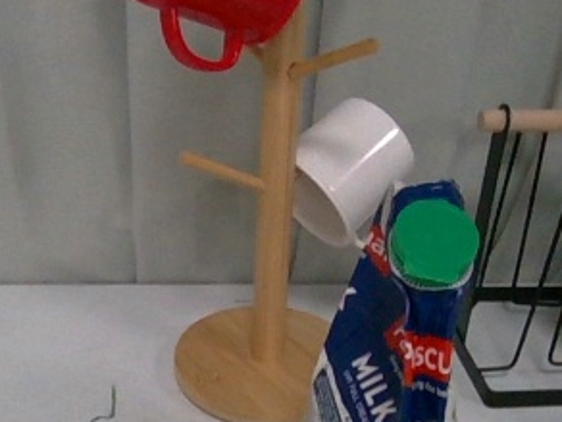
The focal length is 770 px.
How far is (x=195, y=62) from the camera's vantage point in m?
0.381

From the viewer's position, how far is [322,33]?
1.653 feet

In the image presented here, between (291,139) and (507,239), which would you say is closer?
(291,139)

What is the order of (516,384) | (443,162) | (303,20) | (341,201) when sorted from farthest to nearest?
(443,162) → (516,384) → (341,201) → (303,20)

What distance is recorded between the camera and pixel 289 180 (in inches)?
17.98

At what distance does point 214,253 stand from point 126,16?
0.193 meters

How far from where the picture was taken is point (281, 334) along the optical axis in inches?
19.97

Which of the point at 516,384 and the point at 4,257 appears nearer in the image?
the point at 516,384

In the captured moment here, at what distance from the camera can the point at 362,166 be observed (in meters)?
0.471

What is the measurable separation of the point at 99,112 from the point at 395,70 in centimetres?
20.1

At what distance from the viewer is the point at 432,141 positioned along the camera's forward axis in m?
0.559

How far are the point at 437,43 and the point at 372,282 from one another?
0.226 meters

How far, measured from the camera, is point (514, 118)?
485 mm

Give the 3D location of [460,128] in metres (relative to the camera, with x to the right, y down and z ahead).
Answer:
(0.125, -0.057, 0.562)

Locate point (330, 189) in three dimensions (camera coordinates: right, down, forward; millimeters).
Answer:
(28, -12, 460)

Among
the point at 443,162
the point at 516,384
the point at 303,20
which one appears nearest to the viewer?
the point at 303,20

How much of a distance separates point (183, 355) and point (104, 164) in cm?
14.8

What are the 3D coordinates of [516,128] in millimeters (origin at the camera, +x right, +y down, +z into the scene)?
(141, -49, 486)

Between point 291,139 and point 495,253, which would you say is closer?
point 291,139

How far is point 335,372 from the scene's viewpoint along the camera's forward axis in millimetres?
353

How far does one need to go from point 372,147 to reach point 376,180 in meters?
0.020

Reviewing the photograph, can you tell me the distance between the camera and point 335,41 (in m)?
0.508

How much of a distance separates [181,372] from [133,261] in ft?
0.437
